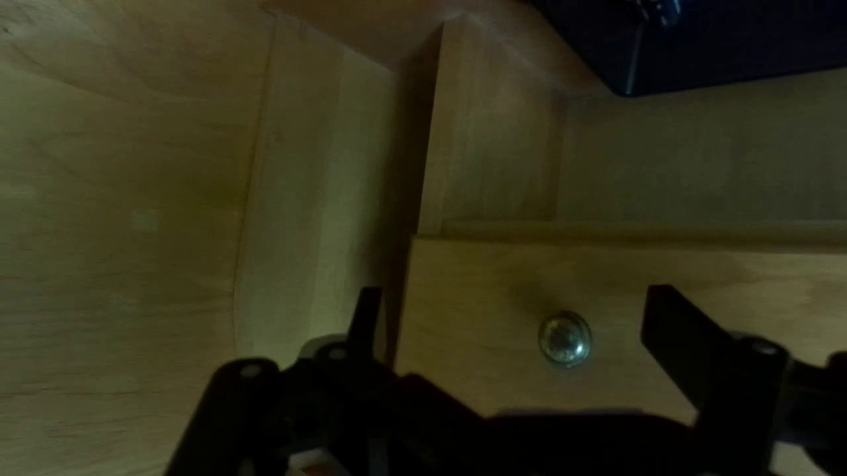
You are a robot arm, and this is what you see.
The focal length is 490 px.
- Pushing the open cubby leftward: does that bring it nearer the image centre?
Options: yes | no
- yes
- Would the round metal knob need a longer hook than the open cubby to pull it in to the camera?
Options: yes | no
- no
- Numbering them 1 and 2 from the right in this photo, which gets number 1, the open cubby or the round metal knob?
Options: the open cubby | the round metal knob
- the open cubby
- Imagine walking toward the camera from a point far beyond both objects along its line of sight. Which would you reach second, the round metal knob or the open cubby?
Options: the open cubby | the round metal knob
- the round metal knob
